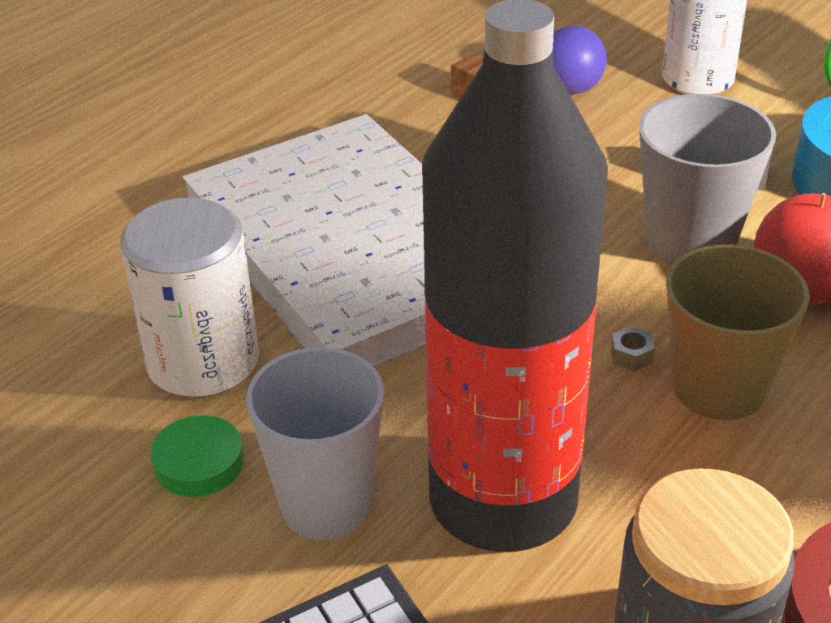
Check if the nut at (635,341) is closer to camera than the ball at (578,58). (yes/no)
yes
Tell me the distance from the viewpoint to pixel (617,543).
73.9 cm
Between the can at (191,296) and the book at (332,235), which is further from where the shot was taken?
the book
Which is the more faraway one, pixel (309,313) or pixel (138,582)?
pixel (309,313)
